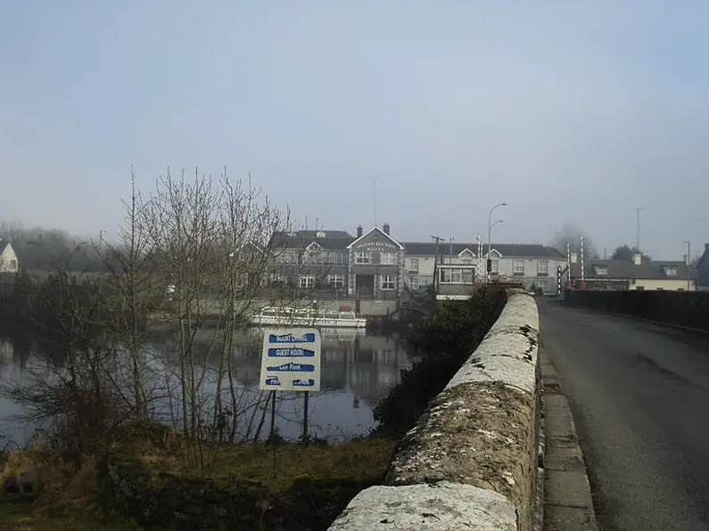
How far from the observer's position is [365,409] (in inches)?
869

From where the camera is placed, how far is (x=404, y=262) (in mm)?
67250

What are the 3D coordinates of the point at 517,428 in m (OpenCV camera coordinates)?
(0.77, 0.77, 3.28)

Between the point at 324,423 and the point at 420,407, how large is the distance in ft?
19.1

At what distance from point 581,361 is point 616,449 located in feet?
23.3

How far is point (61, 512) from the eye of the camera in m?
12.4

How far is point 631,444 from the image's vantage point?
23.1 ft

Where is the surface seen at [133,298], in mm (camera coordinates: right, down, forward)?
(-5555, 840, 17375)

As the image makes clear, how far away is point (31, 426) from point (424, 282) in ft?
166

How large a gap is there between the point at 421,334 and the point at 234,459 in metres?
5.60

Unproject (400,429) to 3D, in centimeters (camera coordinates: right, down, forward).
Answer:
(95, 339, 1423)

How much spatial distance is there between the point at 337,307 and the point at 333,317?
147cm

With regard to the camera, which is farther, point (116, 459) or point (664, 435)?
point (116, 459)

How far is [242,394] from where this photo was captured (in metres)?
18.5

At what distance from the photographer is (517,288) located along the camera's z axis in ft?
64.3

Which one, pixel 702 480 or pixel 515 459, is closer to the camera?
pixel 515 459

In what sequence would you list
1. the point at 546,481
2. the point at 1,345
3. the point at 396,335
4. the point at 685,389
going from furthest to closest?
the point at 396,335, the point at 1,345, the point at 685,389, the point at 546,481

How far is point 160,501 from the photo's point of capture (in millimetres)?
10312

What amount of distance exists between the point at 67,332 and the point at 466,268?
42814 millimetres

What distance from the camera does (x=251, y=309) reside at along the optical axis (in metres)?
18.3

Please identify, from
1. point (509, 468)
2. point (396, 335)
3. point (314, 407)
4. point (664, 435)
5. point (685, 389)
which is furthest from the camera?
point (396, 335)

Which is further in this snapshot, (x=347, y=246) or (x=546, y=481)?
(x=347, y=246)

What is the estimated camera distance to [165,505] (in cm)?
1024
